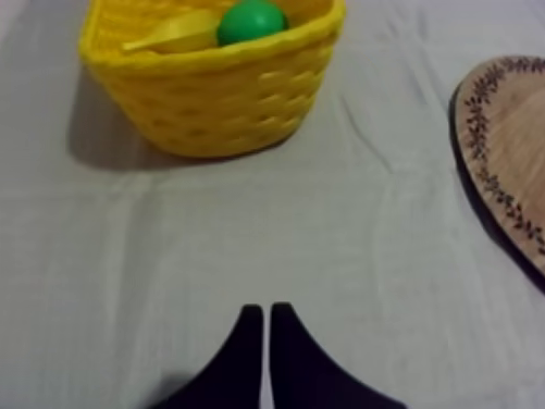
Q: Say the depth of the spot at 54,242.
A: 293mm, roughly.
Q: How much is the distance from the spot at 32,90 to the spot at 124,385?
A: Best guess: 348mm.
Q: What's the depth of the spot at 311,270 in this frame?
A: Approximately 274mm.
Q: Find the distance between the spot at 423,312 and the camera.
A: Approximately 251mm.
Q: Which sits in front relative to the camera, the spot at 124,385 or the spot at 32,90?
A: the spot at 124,385
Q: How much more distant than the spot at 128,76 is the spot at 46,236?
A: That's about 54mm.
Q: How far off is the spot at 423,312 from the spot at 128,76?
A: My estimate is 238mm.
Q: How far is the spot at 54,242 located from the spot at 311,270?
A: Roughly 195mm in a straight line.
